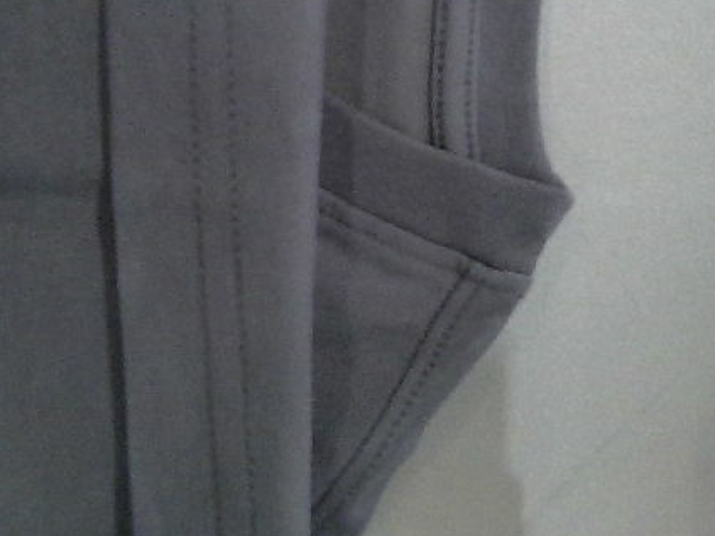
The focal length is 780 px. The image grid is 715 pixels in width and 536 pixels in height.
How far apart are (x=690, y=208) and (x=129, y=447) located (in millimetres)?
127

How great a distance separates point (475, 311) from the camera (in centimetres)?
16.0

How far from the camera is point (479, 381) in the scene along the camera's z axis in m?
0.163

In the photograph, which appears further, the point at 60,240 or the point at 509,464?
the point at 509,464

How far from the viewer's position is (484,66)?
153mm

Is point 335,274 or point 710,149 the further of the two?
point 710,149

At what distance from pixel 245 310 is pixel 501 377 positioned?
58 mm

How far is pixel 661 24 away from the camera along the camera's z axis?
0.548 ft

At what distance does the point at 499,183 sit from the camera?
0.514 feet

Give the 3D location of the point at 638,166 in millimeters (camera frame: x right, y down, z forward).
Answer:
(60, -22, 169)

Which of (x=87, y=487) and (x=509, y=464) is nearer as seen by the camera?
(x=87, y=487)

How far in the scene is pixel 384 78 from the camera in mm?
147

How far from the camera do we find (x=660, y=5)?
0.167 m

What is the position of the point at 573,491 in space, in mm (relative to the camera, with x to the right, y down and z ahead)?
(46, 48, 173)

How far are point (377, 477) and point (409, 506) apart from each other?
0.010m

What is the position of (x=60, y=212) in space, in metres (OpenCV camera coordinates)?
(-0.051, -0.010, 0.133)

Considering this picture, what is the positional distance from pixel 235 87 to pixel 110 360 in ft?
0.174

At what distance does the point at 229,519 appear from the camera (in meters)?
0.143

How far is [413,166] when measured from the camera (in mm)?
151

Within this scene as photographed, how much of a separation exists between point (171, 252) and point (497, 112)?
0.228 feet

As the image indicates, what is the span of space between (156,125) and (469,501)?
0.322ft
